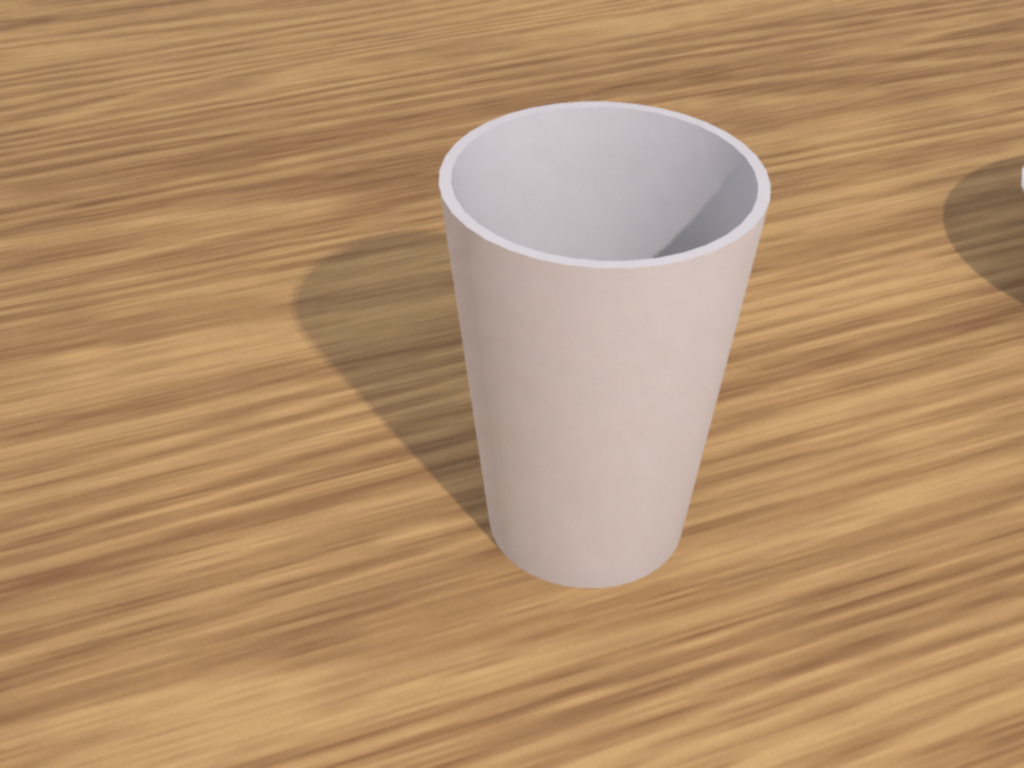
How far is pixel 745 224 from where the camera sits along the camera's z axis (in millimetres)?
331

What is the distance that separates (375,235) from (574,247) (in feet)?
0.523

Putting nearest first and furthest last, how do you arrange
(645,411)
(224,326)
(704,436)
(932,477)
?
1. (645,411)
2. (704,436)
3. (932,477)
4. (224,326)

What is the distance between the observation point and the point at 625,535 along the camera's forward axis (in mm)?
382

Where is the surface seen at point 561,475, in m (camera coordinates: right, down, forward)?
(0.013, 0.024, 0.365)

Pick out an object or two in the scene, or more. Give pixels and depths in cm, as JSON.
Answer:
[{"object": "cup", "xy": [593, 335], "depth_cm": 33.0}]

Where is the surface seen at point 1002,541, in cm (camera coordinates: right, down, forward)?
(14.3, 4.6, 41.2)

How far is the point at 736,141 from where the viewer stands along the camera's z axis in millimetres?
362

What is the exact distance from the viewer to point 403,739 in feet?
1.164

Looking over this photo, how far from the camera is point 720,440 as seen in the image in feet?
1.466

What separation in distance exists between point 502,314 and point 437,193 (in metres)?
0.238

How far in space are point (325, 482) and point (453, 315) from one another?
9.5cm

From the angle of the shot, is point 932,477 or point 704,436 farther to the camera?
point 932,477

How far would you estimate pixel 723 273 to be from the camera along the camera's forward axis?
0.330m

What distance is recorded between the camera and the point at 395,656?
0.376 m

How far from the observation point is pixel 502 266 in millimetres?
326

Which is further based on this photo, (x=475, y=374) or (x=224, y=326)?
(x=224, y=326)

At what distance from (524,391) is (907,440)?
15.7cm
